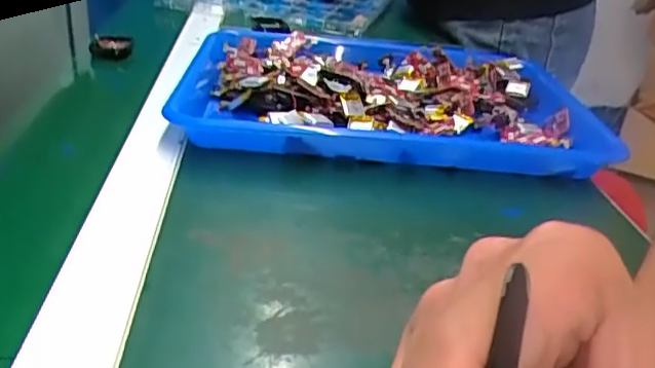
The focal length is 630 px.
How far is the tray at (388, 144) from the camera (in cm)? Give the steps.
Opposite edges: (162, 109), (628, 150)
Physical span ≈ 41.0 cm
Apparent span = sqrt((628 - 162)^2 + (150 - 109)^2) = 468 px
Distance from the camera = focal length * physical span / apparent span = 630 * 41.0 / 468 = 55.2 cm
